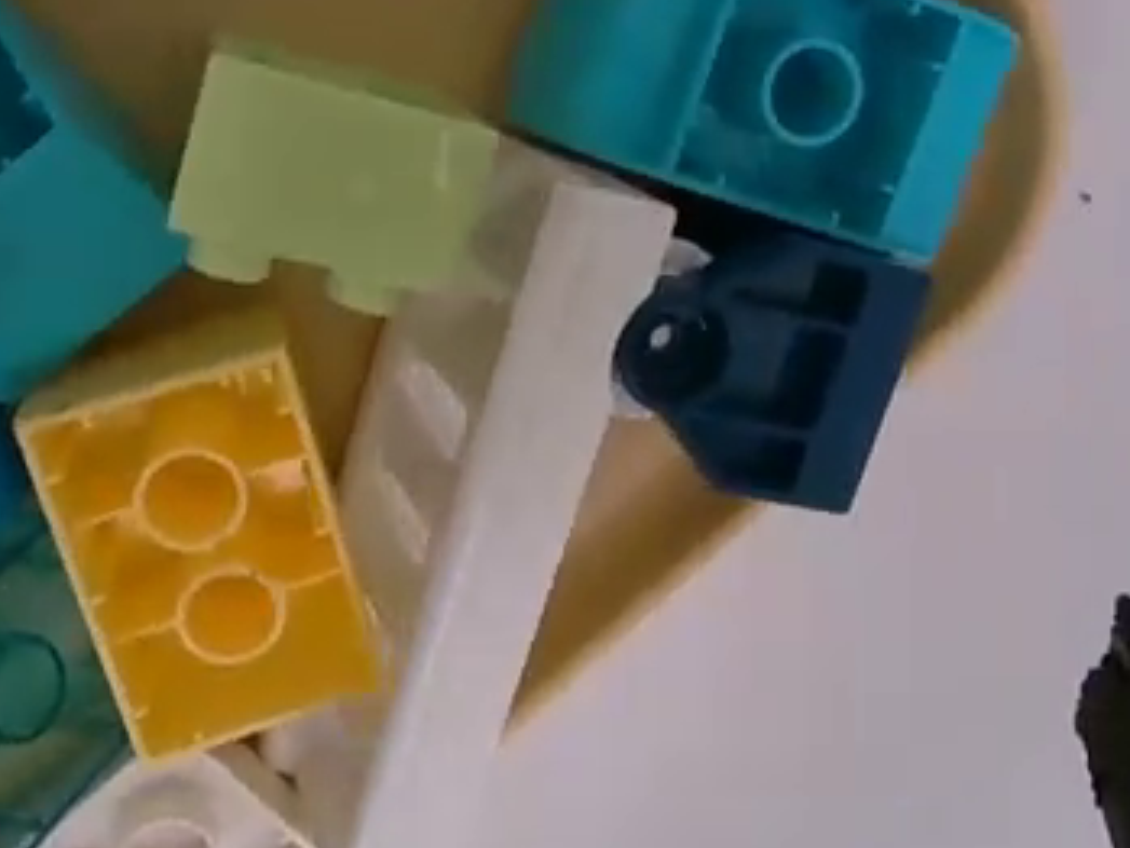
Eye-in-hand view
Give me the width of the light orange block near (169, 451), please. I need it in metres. Around 0.032 meters, I'd say.
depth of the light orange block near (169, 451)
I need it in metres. Looks like 0.149 meters.
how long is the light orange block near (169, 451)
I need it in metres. Roughly 0.049 meters.
